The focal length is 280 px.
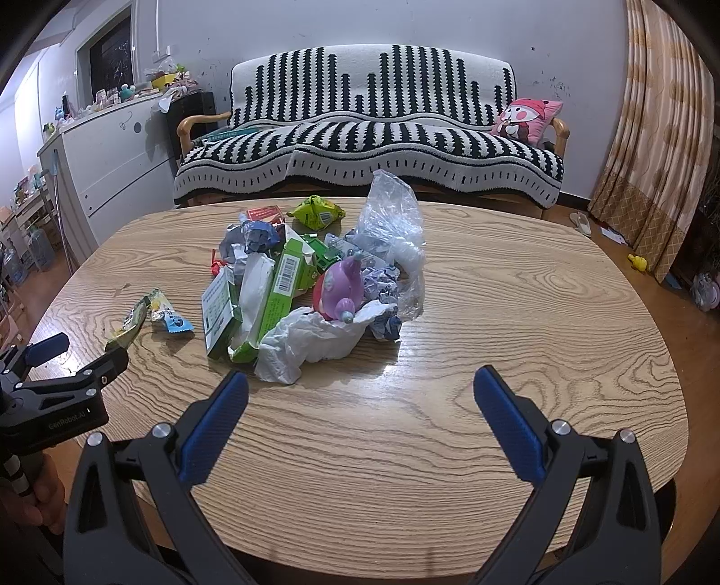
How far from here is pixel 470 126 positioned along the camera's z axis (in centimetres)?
113.1

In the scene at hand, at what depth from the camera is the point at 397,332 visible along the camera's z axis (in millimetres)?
245

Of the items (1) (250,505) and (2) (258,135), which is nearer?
(1) (250,505)

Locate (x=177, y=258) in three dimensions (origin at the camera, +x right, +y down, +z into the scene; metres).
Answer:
(-0.306, -0.063, 0.387)

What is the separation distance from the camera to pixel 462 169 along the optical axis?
0.861 metres

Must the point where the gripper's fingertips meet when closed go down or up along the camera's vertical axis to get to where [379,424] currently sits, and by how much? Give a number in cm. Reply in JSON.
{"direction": "down", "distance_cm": 6.6}

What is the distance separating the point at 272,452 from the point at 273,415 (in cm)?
3.4

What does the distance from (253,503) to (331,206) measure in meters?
0.370

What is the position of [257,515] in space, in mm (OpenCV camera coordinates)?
(-76, 162, 145)

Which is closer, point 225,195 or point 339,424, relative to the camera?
point 339,424

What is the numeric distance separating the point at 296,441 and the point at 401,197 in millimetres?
278

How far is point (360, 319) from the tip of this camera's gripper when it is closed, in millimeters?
102

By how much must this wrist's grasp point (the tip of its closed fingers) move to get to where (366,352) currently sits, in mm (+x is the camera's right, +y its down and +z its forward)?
(5, 16, 128)

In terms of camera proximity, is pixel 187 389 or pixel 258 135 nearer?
pixel 187 389

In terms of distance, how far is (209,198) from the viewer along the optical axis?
1.002 meters

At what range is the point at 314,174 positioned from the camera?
91.8 cm

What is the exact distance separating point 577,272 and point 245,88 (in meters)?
1.693

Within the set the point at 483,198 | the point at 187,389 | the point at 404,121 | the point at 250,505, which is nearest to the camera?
the point at 250,505

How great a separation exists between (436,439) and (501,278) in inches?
9.16

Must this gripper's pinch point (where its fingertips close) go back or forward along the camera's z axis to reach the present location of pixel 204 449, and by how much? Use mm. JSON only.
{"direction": "back", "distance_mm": 63}

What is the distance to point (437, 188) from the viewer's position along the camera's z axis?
0.923 meters

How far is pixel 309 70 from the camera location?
1.084 metres

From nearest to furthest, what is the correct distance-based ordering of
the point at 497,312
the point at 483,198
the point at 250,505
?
the point at 250,505, the point at 497,312, the point at 483,198

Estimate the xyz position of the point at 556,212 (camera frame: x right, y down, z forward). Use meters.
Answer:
(1.354, -0.576, 1.492)

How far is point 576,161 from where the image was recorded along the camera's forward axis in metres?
1.377

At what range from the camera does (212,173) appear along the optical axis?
0.927 metres

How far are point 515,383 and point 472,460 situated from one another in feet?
0.288
